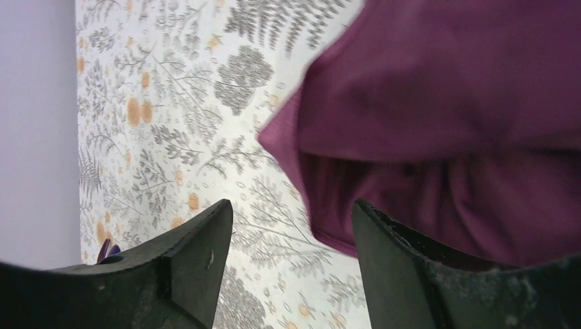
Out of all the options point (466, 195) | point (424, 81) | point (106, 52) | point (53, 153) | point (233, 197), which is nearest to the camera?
point (424, 81)

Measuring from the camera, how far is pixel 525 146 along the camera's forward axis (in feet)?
0.403

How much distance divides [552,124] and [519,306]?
9.7cm

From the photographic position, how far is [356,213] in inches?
5.49

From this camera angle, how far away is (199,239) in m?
0.098

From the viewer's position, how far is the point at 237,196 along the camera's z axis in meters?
0.274

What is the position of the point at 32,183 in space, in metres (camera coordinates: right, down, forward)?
(-0.508, 0.030, 0.570)

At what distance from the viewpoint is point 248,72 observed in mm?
251

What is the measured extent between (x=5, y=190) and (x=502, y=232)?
0.750 m

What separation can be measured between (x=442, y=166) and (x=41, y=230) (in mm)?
753

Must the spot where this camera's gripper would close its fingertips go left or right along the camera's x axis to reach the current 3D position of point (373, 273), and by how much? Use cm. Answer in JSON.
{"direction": "right", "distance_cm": 3.1}

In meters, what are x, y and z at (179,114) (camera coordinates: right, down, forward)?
(-0.126, -0.059, 0.327)

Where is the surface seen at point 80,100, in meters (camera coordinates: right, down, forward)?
(-0.390, -0.124, 0.537)

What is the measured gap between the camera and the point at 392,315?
0.089m

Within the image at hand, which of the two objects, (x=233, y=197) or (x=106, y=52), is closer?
(x=233, y=197)

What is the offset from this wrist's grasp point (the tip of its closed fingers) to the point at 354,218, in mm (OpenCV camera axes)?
(31, 6, -4)

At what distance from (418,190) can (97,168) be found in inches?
21.03

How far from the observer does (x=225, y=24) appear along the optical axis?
0.265 meters

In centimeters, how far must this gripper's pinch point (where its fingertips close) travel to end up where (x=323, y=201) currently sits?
4.1

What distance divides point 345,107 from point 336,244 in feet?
0.329

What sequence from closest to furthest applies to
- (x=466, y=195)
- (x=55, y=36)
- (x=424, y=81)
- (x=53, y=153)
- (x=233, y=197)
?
(x=424, y=81) < (x=466, y=195) < (x=233, y=197) < (x=55, y=36) < (x=53, y=153)

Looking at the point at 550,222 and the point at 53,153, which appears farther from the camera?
the point at 53,153

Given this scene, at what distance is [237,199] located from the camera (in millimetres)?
274

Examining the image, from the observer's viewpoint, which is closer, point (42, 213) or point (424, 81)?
point (424, 81)

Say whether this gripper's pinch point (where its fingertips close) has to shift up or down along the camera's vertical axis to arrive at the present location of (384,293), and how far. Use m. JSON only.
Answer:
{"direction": "down", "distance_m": 0.023}

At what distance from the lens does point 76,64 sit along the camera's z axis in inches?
21.12

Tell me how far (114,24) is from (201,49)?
22.5cm
